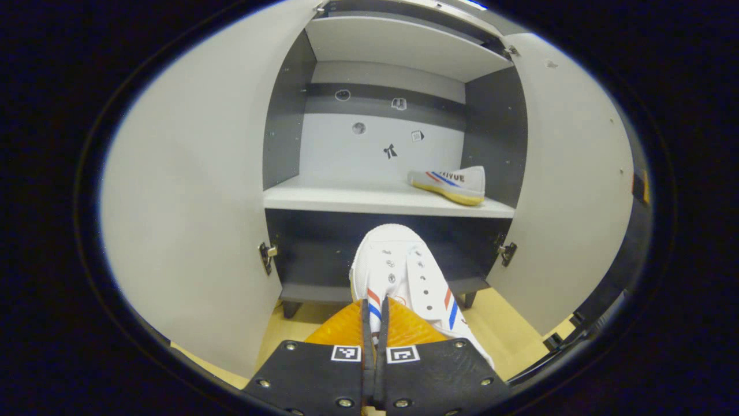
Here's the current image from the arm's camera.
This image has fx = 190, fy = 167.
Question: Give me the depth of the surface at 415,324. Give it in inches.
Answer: Its depth is about 3.4 in.

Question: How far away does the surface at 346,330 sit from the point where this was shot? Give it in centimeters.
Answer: The camera is 8.2 cm from the surface at 346,330.

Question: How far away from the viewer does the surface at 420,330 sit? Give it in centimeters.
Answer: That's 8.0 cm.

